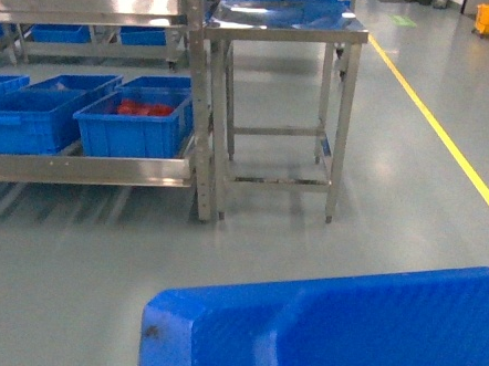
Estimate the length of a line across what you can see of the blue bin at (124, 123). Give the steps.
Actual size ≈ 39.0 cm
Edge pixels: (79, 123), (187, 123)
Size in pixels = 187 − 79 = 108 px
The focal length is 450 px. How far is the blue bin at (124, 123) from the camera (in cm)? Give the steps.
Depth = focal length × actual size / size in pixels = 450 × 39.0 / 108 = 162.5 cm
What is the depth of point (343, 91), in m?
1.601
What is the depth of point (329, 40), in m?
1.486
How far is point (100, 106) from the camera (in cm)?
174.8
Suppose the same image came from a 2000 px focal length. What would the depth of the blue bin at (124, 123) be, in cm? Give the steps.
Depth = focal length × actual size / size in pixels = 2000 × 39.0 / 108 = 722.2 cm
